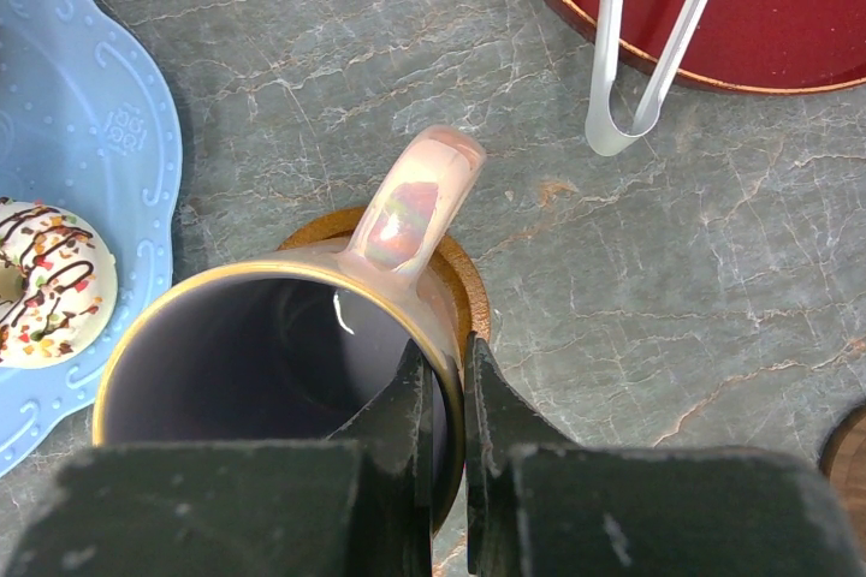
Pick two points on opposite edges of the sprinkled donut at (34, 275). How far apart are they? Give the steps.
Real size ≈ 6.5 cm
Edge pixels: (34, 203), (34, 367)
Size in the image = 367 − 203 = 164 px
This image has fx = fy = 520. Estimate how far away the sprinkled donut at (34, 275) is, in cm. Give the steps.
Depth = focal length × real size / size in the image = 520 × 6.5 / 164 = 20.6 cm
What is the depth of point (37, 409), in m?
0.222
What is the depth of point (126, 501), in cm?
3.2
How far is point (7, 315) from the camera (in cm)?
19.9
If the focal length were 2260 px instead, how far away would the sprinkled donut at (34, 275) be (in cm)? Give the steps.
Depth = focal length × real size / size in the image = 2260 × 6.5 / 164 = 89.6 cm
